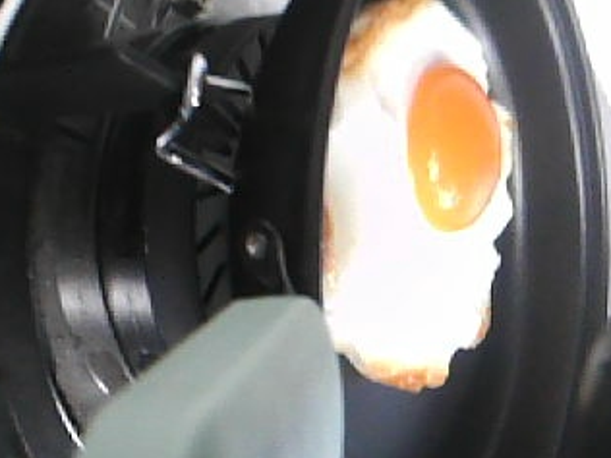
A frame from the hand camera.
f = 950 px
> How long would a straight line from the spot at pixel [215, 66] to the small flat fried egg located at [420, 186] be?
5.5 cm
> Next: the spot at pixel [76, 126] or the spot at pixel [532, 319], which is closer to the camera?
The spot at pixel [76, 126]
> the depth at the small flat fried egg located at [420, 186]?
22.2 cm
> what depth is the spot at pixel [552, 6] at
26.3 cm
